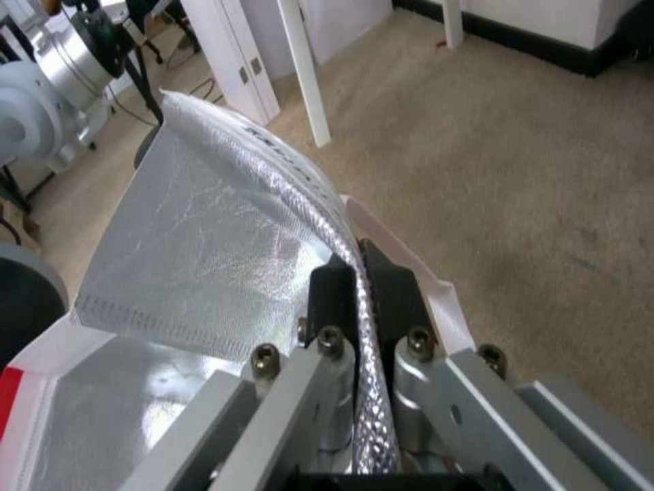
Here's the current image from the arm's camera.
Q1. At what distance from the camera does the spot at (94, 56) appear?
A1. ~41.3 cm

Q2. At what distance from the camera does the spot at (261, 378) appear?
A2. ~9.1 cm

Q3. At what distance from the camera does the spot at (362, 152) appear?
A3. ~101.5 cm

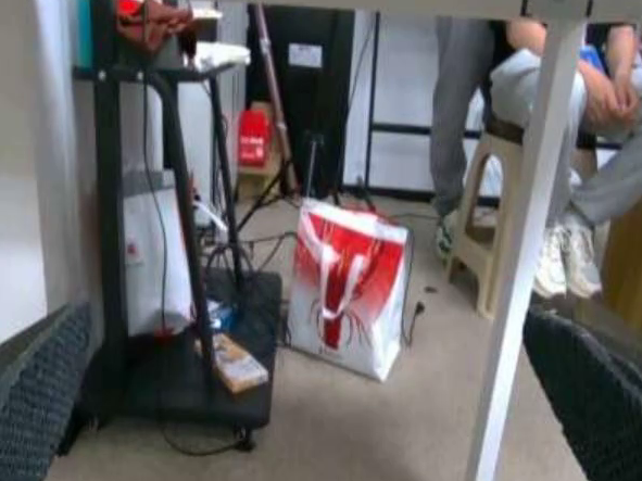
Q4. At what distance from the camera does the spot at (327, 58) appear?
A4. ~276.0 cm

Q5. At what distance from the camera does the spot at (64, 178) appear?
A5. ~98.8 cm

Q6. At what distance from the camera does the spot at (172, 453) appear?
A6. ~105.3 cm

